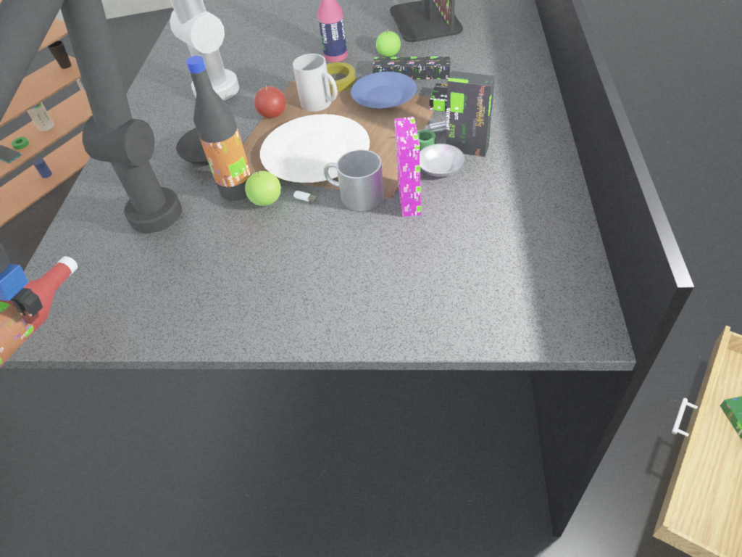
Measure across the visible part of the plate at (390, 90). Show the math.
Real size ≈ 15.9 cm
Edge pixels: (351, 90), (415, 90)
Size in the image = 415 − 351 = 64 px
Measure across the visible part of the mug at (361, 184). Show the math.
Real size ≈ 12.3 cm
Edge pixels: (344, 153), (374, 206)
Size in the image = √((374 − 344)² + (206 − 153)²) = 61 px
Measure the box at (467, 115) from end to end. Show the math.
Real size ≈ 17.2 cm
Edge pixels: (464, 153), (471, 73)
Size in the image = √((471 − 464)² + (153 − 73)²) = 80 px
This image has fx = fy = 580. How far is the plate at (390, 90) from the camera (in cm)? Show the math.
Depth = focal length × real size ÷ size in the image = 580 × 15.9 ÷ 64 = 144.1 cm
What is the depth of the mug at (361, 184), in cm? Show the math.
Depth = focal length × real size ÷ size in the image = 580 × 12.3 ÷ 61 = 117.0 cm
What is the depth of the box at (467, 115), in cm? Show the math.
Depth = focal length × real size ÷ size in the image = 580 × 17.2 ÷ 80 = 124.7 cm
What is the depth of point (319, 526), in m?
1.615
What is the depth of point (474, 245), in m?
1.105
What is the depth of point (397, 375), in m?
1.907
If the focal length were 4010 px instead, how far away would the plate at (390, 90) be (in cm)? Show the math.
Depth = focal length × real size ÷ size in the image = 4010 × 15.9 ÷ 64 = 996.2 cm
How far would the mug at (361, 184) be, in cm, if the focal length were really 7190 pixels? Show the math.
Depth = focal length × real size ÷ size in the image = 7190 × 12.3 ÷ 61 = 1449.8 cm
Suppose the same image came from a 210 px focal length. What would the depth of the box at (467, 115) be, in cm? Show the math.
Depth = focal length × real size ÷ size in the image = 210 × 17.2 ÷ 80 = 45.1 cm
